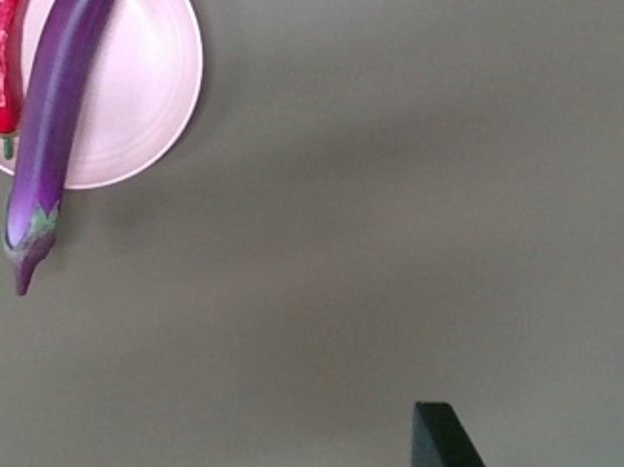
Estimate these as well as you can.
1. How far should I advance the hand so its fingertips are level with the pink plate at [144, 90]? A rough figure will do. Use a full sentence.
Measured along the approach axis, the fingertips are short of the pink plate at [144, 90] by 0.40 m.
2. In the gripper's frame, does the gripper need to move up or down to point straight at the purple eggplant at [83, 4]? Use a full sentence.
For pointing at the purple eggplant at [83, 4], the required vertical shift in the gripper's frame is up.
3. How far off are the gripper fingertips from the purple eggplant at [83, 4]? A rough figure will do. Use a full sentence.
The purple eggplant at [83, 4] is located 0.39 m from the end effector's fingertips.
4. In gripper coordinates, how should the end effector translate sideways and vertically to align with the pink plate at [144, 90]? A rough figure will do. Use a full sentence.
The sideways and vertical offset from the gripper's axis to the pink plate at [144, 90] is 0.07 m left and 0.06 m up.
